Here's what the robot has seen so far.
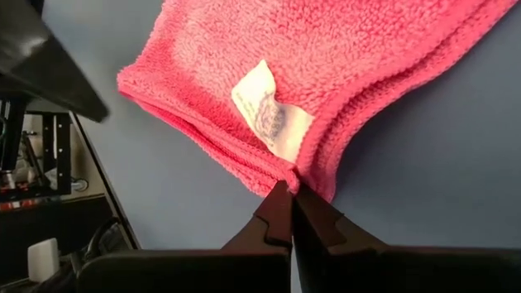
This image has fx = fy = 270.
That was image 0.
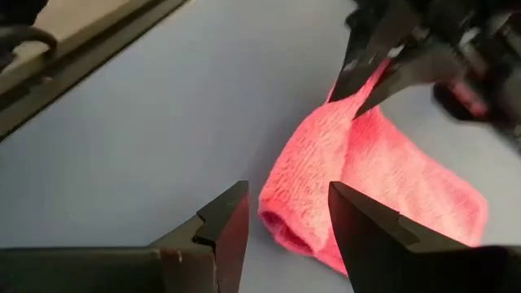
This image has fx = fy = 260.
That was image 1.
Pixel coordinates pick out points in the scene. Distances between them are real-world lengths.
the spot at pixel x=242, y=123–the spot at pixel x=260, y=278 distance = 11.1 cm
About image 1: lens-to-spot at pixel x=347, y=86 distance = 18.1 cm
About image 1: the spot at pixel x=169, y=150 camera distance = 16.3 cm
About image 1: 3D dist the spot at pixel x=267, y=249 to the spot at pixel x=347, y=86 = 12.0 cm
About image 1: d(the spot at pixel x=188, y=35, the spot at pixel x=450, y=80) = 20.4 cm
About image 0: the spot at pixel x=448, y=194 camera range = 10.1 cm
